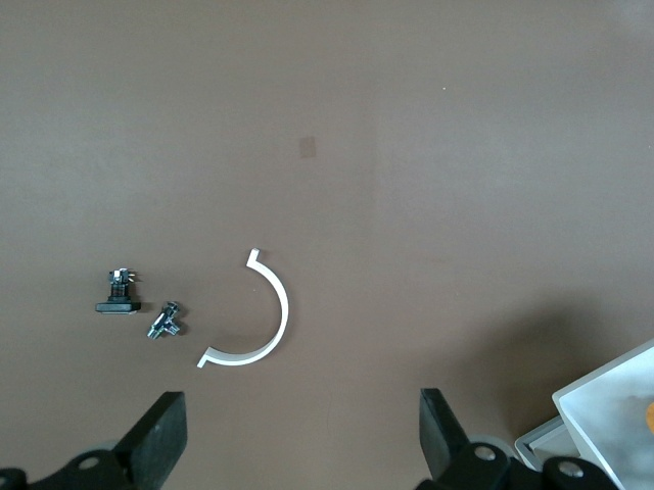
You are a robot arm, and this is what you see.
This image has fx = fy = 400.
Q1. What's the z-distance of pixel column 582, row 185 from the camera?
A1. 587 mm.

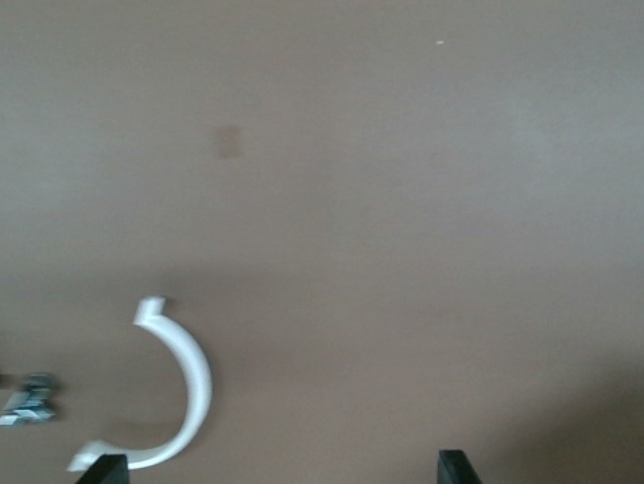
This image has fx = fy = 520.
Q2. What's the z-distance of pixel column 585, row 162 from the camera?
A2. 486 mm.

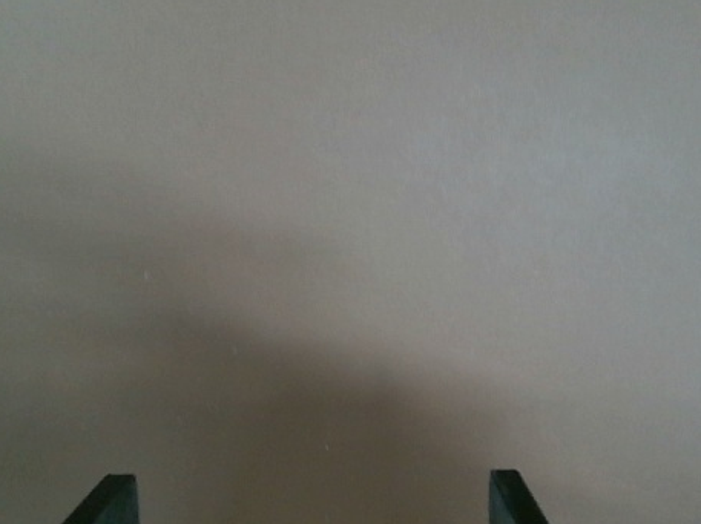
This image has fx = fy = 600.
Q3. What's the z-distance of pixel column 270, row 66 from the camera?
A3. 313 mm.

